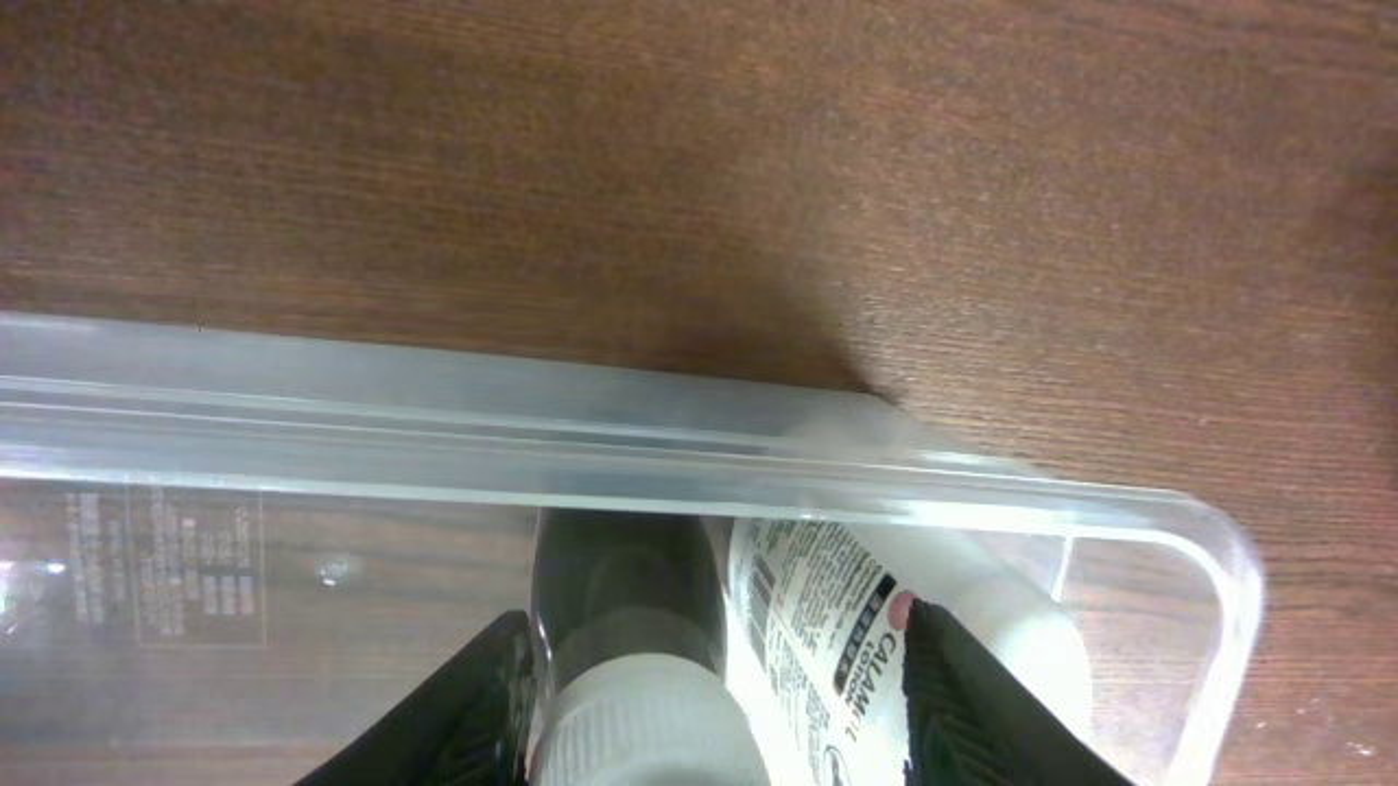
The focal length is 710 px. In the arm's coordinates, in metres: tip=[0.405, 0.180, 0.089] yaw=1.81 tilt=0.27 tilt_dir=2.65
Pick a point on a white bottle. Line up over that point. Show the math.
White bottle: at (826, 579)
Where the gripper would land: (691, 650)
Offset right in the picture ≈ 0.032 m
Offset up in the picture ≈ -0.011 m, after correcting for the viewing angle (in raw pixels, the point is above the landing spot)
Picture right, in the arm's axes = (cos(yaw), sin(yaw)) = (cos(1.81), sin(1.81)) = (-0.237, 0.972)
Picture up, in the arm's axes = (-sin(yaw), cos(yaw)) = (-0.972, -0.237)
Move = offset right * picture right + offset up * picture up = 0.032 * (-0.237, 0.972) + (-0.011) * (-0.972, -0.237) = (0.003, 0.034) m
Goal = tip + move = (0.405, 0.180) + (0.003, 0.034) = (0.408, 0.214) m
Length of the move = sqrt(0.003^2 + 0.034^2) = 0.034 m
Lined up before moving (within 0.02 m)? 0.034 >= 0.02, so no
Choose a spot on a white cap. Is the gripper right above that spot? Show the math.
White cap: at (647, 721)
Where the gripper would land: (691, 650)
Offset right in the picture ≈ -0.007 m
Offset up in the picture ≈ -0.002 m
Picture right, in the arm's axes = (cos(yaw), sin(yaw)) = (cos(1.81), sin(1.81)) = (-0.237, 0.972)
Picture up, in the arm's axes = (-sin(yaw), cos(yaw)) = (-0.972, -0.237)
Move = offset right * picture right + offset up * picture up = -0.007 * (-0.237, 0.972) + (-0.002) * (-0.972, -0.237) = (0.004, -0.006) m
Goal = tip + move = (0.405, 0.180) + (0.004, -0.006) = (0.409, 0.174) m
Length of the move = sqrt(0.004^2 + (-0.006)^2) = 0.007 m
Lined up (within 0.02 m)? 0.007 < 0.02, so yes
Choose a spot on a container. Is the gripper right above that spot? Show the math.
Container: at (250, 437)
Where the gripper would land: (691, 650)
Offset right in the picture ≈ -0.051 m
Offset up in the picture ≈ 0.032 m
Picture right, in the arm's axes = (cos(yaw), sin(yaw)) = (cos(1.81), sin(1.81)) = (-0.237, 0.972)
Picture up, in the arm's axes = (-sin(yaw), cos(yaw)) = (-0.972, -0.237)
Move = offset right * picture right + offset up * picture up = -0.051 * (-0.237, 0.972) + 0.032 * (-0.972, -0.237) = (-0.019, -0.057) m
Goal = tip + move = (0.405, 0.180) + (-0.019, -0.057) = (0.386, 0.123) m
Length of the move = sqrt((-0.019)^2 + (-0.057)^2) = 0.060 m
Lined up (within 0.02 m)? 0.060 >= 0.02, so no
